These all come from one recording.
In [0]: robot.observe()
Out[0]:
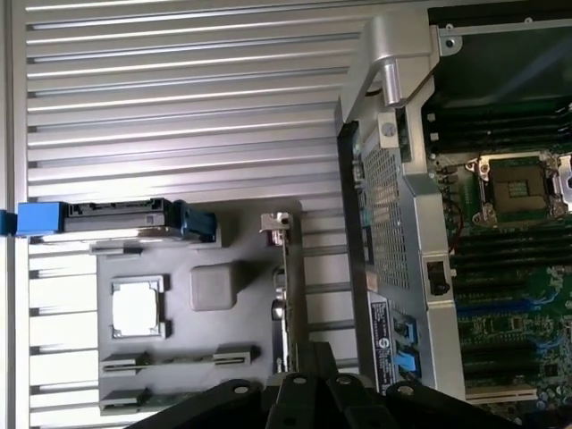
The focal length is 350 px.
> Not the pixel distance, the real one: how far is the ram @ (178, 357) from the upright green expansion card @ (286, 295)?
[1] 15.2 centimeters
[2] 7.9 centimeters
1
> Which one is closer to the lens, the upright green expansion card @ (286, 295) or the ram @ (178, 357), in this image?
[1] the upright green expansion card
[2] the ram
1
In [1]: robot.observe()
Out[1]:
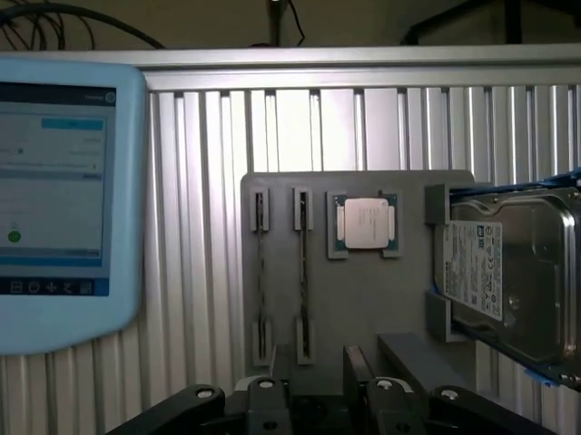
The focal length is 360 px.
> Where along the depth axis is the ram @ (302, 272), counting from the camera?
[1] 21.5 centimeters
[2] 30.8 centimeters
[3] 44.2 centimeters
2
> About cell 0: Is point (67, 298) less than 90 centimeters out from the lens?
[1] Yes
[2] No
1
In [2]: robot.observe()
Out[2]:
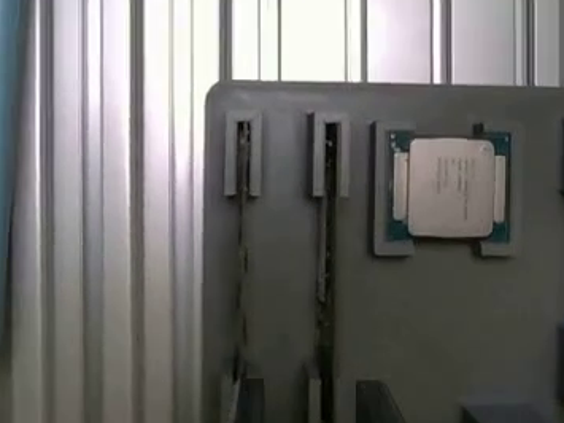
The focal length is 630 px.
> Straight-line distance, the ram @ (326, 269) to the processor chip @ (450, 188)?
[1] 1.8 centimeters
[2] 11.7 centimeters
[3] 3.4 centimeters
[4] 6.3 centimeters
4
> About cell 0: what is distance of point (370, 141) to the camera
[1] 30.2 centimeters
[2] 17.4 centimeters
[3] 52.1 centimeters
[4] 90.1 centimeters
1
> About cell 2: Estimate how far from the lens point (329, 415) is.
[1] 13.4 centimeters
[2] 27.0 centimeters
2
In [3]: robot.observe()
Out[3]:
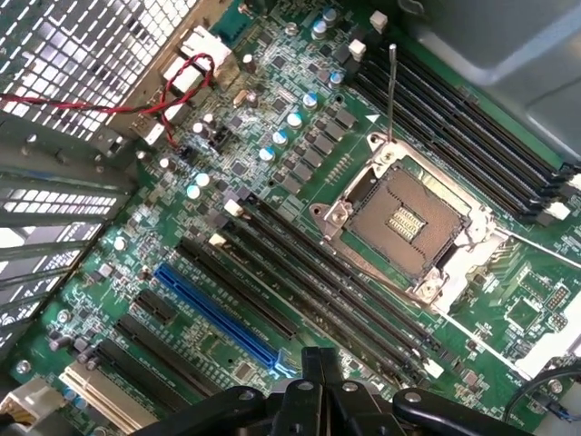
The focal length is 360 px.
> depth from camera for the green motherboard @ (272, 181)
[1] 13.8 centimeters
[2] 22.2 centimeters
2
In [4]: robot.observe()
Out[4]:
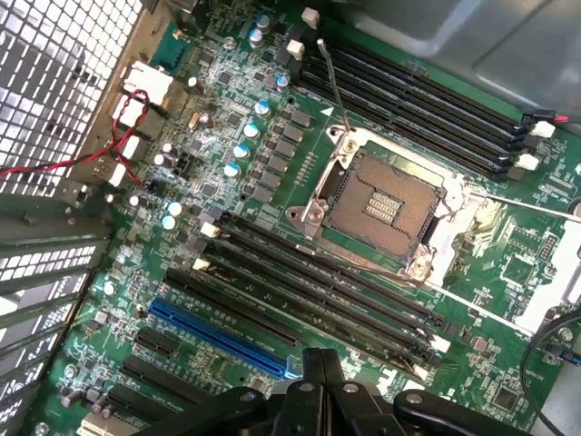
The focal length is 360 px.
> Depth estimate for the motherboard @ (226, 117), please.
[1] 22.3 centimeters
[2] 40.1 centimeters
1
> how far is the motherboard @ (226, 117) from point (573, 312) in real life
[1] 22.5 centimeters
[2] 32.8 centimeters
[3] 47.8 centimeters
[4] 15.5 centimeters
1
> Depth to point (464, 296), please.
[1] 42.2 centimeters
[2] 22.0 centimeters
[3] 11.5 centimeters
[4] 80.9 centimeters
2
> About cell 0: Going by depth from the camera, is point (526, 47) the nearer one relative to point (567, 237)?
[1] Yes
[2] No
1
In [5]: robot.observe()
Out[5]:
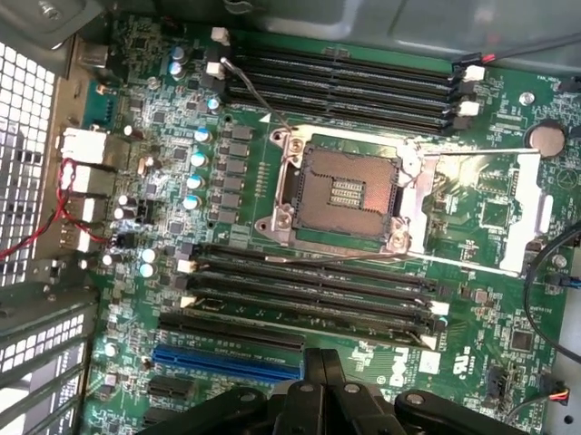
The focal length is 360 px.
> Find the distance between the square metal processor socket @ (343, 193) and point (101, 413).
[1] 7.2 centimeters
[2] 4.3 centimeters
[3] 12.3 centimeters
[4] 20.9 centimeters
4
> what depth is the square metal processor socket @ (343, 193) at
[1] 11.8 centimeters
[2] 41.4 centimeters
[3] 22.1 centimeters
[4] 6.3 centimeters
3
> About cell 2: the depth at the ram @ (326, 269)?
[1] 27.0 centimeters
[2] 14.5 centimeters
1
